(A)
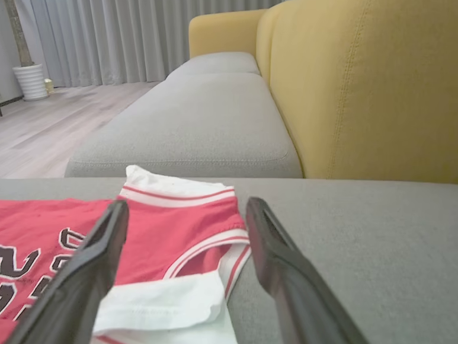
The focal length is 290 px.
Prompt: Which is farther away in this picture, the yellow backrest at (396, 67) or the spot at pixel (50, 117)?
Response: the spot at pixel (50, 117)

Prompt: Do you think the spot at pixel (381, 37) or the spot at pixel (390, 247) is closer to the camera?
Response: the spot at pixel (390, 247)

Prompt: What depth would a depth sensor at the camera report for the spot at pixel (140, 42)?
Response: approximately 3607 millimetres

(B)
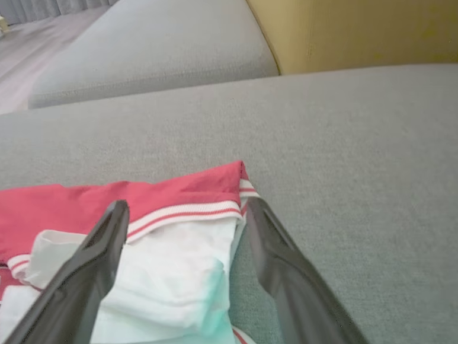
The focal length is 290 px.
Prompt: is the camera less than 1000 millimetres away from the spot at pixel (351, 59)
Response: yep

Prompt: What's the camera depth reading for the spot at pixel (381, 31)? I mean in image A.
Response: approximately 480 millimetres

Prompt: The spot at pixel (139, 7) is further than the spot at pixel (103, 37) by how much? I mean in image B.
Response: approximately 222 millimetres

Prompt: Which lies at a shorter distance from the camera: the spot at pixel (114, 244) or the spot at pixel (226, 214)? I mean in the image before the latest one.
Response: the spot at pixel (114, 244)

